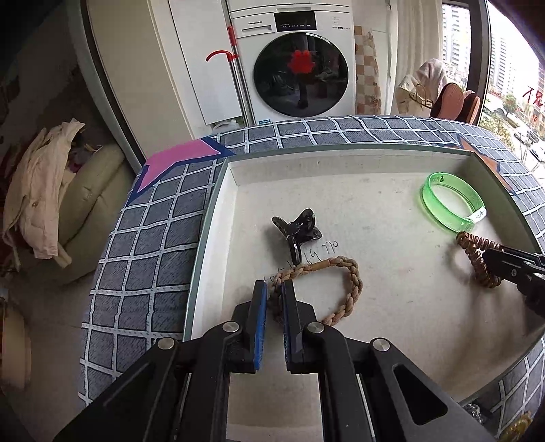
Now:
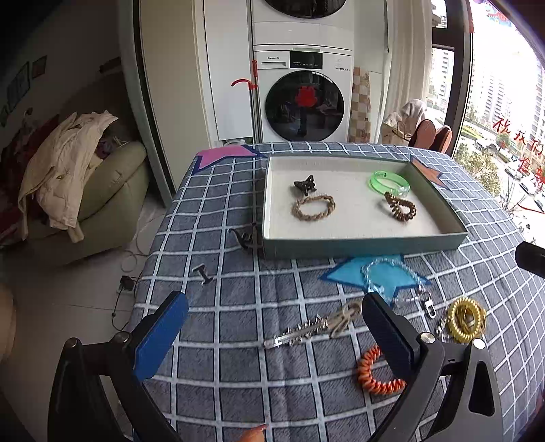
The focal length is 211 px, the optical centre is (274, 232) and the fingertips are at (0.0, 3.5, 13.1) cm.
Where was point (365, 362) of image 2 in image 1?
out of view
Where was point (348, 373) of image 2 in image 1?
out of view
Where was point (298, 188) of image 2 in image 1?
[282, 237]
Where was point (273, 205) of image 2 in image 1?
[226, 282]
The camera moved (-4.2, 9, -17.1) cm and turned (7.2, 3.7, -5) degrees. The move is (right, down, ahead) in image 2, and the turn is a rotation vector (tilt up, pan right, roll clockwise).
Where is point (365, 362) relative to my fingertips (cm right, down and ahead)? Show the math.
In image 1: out of view, so can't triangulate
Estimated depth ≈ 14.4 cm
Right of the camera ≈ 7.8 cm
Down from the camera ≈ 11.3 cm
Offset = (right, down, depth) - fingertips = (7.8, 11.3, 14.4) - (0.0, 3.5, 13.1) = (7.8, 7.8, 1.3) cm
Would the fingertips close on that exact spot? no
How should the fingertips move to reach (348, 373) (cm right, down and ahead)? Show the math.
In image 1: out of view, so can't triangulate
Estimated depth ≈ 14.5 cm
Right of the camera ≈ 6.4 cm
Down from the camera ≈ 12.3 cm
Offset = (right, down, depth) - fingertips = (6.4, 12.3, 14.5) - (0.0, 3.5, 13.1) = (6.4, 8.8, 1.4) cm
Would the fingertips close on that exact spot? no
